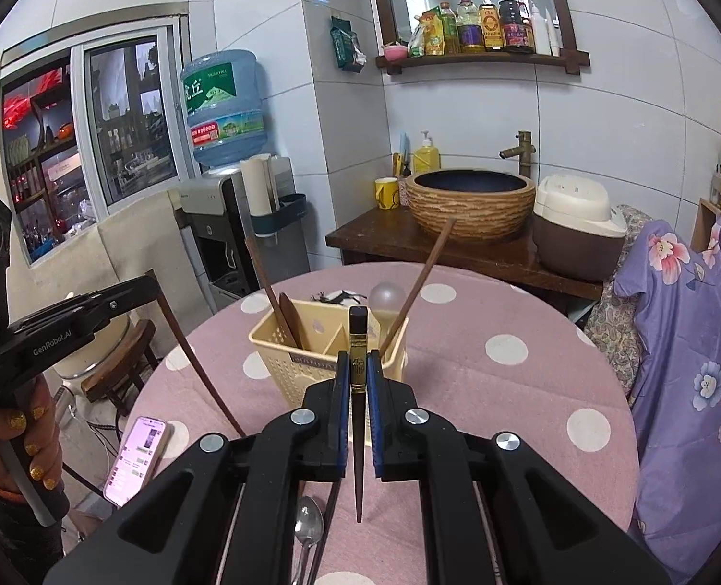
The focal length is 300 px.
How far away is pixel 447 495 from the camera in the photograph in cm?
5.0

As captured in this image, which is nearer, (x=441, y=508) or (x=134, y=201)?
(x=441, y=508)

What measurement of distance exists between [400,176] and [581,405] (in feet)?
3.072

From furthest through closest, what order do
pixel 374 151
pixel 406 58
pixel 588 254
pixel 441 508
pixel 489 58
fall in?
1. pixel 374 151
2. pixel 406 58
3. pixel 489 58
4. pixel 588 254
5. pixel 441 508

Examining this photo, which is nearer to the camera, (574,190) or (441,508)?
(441,508)

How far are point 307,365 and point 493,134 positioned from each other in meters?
1.003

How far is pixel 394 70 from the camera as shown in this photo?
0.877 meters

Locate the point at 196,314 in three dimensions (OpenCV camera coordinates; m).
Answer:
(-0.676, 0.096, 1.085)

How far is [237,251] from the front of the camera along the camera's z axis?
33.21 inches

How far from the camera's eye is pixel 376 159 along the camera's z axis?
103.7 centimetres

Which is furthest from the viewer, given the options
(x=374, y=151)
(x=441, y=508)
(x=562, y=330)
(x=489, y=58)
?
(x=374, y=151)

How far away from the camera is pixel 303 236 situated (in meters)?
1.060

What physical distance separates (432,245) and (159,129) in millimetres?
1098

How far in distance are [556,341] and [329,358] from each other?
383mm

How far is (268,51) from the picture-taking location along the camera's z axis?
70.0cm

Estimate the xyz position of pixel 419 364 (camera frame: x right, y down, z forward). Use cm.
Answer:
(8.7, 10.6, 41.9)

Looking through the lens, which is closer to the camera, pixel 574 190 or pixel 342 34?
pixel 574 190

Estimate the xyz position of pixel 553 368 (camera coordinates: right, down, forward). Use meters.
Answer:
(0.286, 0.115, 0.359)

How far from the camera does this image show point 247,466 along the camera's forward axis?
0.206 ft

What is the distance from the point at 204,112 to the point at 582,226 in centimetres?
101.9

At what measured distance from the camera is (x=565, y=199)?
0.456 metres

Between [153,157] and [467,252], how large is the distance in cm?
115.0

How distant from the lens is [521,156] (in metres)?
0.765
